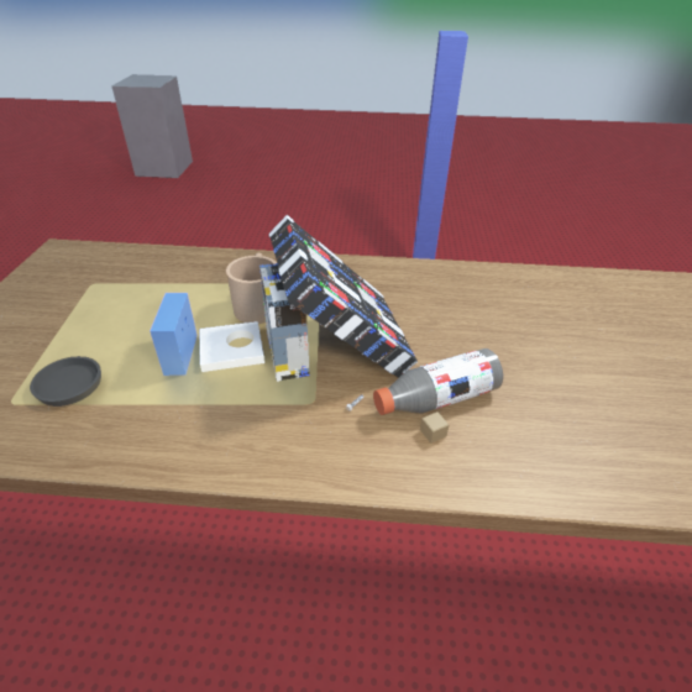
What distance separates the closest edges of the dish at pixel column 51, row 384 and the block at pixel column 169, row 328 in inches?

3

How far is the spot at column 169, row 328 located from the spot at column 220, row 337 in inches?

4

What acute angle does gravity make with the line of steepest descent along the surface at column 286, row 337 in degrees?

0

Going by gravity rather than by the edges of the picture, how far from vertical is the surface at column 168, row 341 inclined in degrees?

0

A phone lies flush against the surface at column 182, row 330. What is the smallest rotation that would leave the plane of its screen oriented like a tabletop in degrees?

89

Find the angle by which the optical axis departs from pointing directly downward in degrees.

50

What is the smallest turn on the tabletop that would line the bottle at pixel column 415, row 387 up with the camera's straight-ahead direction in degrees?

66

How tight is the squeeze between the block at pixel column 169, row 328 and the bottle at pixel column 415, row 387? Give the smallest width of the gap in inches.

10

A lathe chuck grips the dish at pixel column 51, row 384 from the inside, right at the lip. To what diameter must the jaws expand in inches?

3

